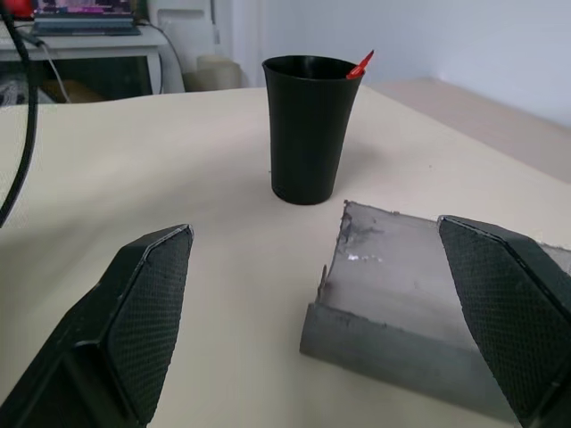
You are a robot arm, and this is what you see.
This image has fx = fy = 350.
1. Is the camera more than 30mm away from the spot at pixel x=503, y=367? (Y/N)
Y
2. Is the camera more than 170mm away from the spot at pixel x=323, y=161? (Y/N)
Y
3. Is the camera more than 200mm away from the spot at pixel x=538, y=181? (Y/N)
Y
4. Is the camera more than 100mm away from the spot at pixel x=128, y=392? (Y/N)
N
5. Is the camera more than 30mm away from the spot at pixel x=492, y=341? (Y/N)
Y
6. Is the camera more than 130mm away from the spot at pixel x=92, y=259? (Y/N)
Y
